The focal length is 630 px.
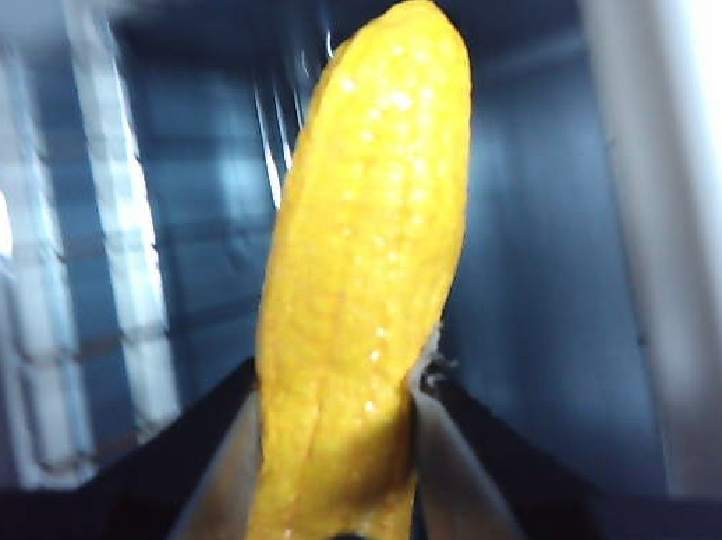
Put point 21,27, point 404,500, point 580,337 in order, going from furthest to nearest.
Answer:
point 580,337 → point 21,27 → point 404,500

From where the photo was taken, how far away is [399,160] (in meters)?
0.11

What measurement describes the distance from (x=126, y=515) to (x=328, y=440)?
44 mm

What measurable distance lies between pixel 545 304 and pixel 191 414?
21.8cm

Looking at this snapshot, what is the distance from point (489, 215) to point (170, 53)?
0.515 ft

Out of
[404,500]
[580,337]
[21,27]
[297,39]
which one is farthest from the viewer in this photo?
[580,337]

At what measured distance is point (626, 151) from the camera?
0.11 m

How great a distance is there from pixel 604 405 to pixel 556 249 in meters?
0.07

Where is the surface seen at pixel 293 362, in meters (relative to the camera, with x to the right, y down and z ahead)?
(-0.012, 0.017, 0.115)

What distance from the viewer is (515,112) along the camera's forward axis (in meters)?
0.28

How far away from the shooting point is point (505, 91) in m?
0.28

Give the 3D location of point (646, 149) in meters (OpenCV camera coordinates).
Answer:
(0.047, -0.020, 0.107)

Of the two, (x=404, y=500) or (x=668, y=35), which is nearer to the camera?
(x=668, y=35)

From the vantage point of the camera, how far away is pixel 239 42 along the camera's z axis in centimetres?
22.1

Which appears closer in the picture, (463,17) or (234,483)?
(234,483)

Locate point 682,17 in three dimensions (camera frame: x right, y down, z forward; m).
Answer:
(0.050, -0.040, 0.100)

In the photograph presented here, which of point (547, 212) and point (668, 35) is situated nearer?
point (668, 35)

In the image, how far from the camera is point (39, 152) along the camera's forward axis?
0.677 feet

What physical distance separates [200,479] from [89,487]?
0.65 inches

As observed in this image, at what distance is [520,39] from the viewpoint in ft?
0.83

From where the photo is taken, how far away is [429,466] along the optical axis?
4.37 inches

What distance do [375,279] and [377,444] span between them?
0.100 feet

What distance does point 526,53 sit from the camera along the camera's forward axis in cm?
26.5
